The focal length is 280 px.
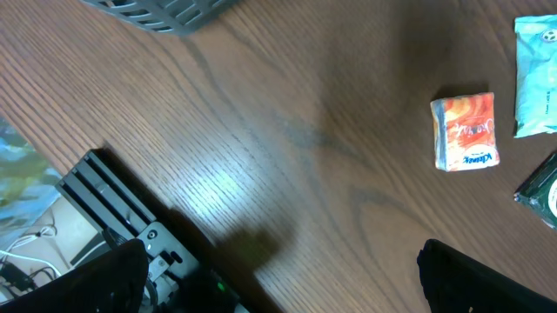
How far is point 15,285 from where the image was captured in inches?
13.42

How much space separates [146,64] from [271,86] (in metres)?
0.142

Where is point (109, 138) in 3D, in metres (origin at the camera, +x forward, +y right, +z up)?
(0.322, -0.197, 0.021)

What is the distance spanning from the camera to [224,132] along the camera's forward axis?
0.315 meters

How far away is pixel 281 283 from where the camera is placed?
12.78 inches

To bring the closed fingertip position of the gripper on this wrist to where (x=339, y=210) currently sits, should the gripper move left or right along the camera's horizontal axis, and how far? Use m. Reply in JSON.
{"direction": "right", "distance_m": 0.067}

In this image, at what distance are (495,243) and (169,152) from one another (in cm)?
37.8

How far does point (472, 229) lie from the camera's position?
30.9 centimetres

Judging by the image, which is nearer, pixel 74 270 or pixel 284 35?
pixel 74 270

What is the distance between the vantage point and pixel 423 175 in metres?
0.307

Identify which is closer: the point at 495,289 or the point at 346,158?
the point at 495,289

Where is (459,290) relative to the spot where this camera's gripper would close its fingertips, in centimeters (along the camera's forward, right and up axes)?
(-1.9, 4.9, -0.3)

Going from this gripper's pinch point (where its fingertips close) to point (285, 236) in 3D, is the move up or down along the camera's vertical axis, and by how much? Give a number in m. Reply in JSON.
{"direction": "down", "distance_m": 0.056}

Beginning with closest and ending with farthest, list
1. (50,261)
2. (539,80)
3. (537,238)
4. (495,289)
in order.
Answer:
(495,289) < (539,80) < (537,238) < (50,261)

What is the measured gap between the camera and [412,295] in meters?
0.318

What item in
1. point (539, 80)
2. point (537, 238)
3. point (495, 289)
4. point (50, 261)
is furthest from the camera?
point (50, 261)

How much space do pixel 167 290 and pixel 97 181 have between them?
142 mm

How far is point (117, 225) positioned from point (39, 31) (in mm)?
237

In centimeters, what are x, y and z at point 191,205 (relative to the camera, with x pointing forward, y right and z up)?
(32.3, -10.3, -5.6)

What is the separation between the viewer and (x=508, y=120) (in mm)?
299

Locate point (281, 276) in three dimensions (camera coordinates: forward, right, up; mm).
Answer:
(324, 1, -138)

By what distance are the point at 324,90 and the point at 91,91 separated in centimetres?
26.3

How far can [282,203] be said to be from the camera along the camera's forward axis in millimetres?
318

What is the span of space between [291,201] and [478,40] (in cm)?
26.3

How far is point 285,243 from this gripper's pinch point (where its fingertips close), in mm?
235

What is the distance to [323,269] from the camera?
0.321 m

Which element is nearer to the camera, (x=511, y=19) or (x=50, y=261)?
(x=511, y=19)
